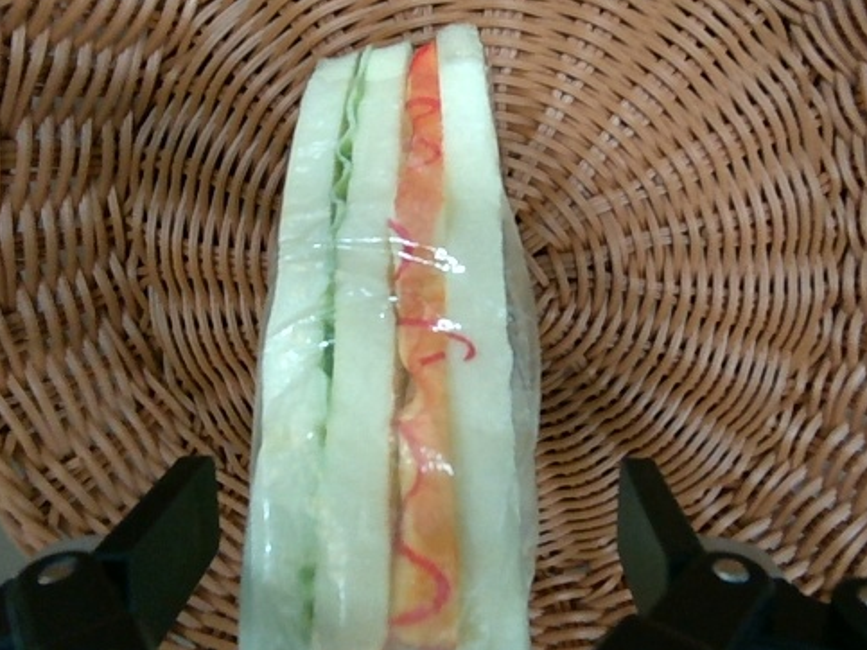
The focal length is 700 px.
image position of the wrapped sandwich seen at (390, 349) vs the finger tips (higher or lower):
higher
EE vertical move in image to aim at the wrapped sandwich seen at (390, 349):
up
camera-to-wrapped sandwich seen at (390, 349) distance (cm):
13
